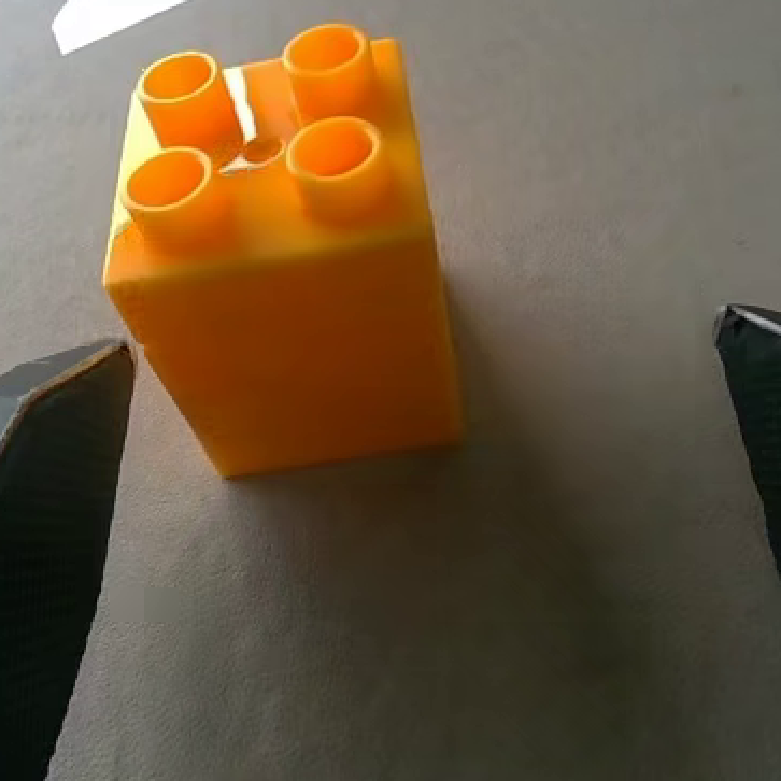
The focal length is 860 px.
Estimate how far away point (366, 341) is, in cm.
8.8
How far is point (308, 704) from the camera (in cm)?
9.0
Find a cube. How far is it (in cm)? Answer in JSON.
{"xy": [285, 257], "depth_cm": 8.0}
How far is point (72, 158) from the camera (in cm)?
15.9
